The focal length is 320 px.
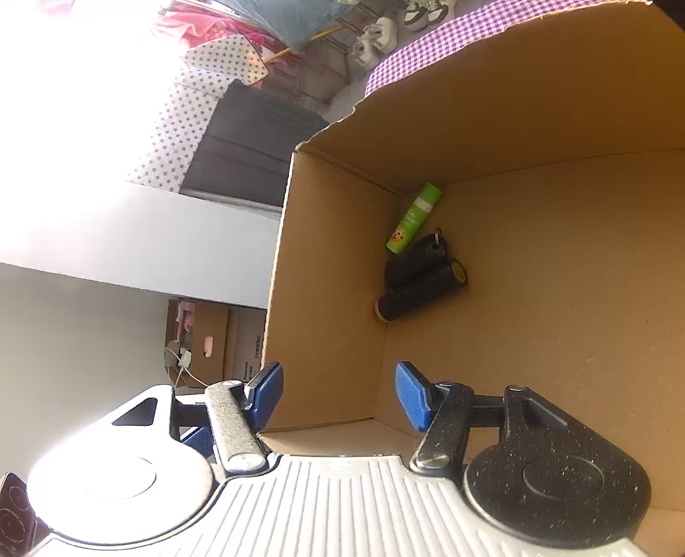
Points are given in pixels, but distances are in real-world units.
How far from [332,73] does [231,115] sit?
2.242 ft

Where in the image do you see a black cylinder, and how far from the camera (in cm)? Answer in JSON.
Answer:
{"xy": [422, 291], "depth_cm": 22.6}

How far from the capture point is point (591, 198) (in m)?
0.140

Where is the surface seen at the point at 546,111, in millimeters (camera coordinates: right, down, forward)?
(111, -97, 124)

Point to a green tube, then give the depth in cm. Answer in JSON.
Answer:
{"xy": [413, 219], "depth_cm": 24.2}

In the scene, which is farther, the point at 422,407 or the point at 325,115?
the point at 325,115

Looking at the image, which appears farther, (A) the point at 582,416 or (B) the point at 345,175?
(B) the point at 345,175

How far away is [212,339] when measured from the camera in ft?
3.098

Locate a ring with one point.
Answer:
(437,235)

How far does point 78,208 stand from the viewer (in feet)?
1.936

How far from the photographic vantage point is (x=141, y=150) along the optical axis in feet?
2.415

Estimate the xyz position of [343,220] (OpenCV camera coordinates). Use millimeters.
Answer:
(3, -55, 236)

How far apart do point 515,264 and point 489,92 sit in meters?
0.106

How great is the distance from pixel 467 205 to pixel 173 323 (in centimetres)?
120.4

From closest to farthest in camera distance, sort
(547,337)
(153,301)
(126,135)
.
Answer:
(547,337)
(126,135)
(153,301)

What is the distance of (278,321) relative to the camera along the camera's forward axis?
0.210 meters

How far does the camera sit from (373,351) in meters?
0.261

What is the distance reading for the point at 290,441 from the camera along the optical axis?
200 millimetres

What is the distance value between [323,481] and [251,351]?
1120mm

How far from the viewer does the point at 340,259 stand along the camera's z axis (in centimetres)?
23.7
